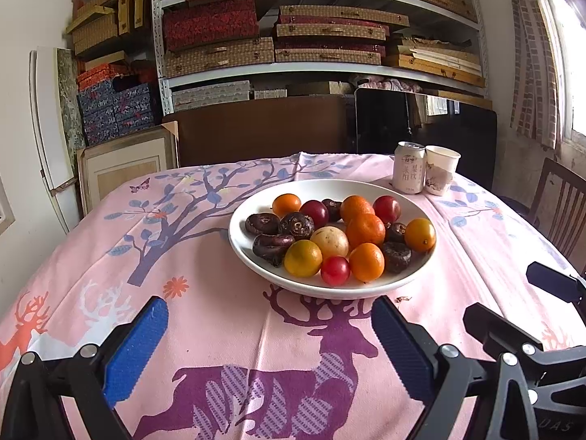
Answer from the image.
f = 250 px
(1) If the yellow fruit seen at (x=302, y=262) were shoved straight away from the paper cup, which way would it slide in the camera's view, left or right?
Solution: Left.
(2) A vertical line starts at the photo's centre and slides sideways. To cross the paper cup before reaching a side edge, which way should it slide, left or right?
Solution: Right.
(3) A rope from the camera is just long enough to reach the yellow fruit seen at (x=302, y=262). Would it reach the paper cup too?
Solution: No.
